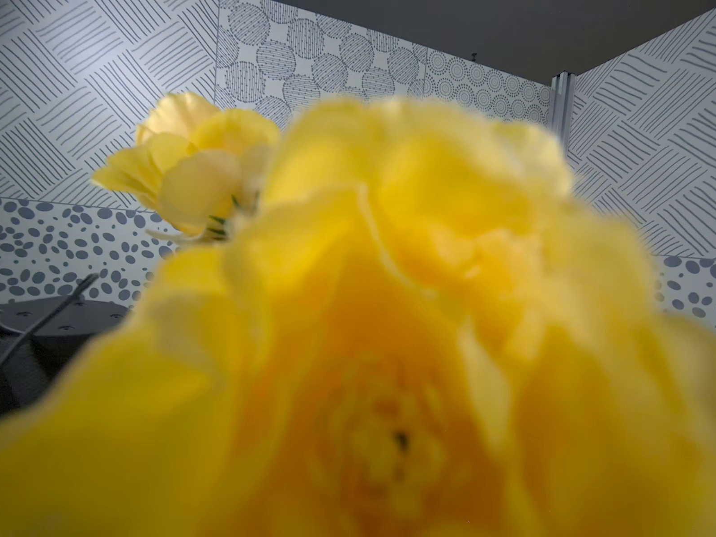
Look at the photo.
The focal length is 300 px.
> Camera-to-surface at (90,255) range?
492 mm
> Find the distance between the surface at (542,87) and the camera.
602 mm
> For the surface at (287,106) and the surface at (391,426), whose distance to the camera is larger?
the surface at (287,106)
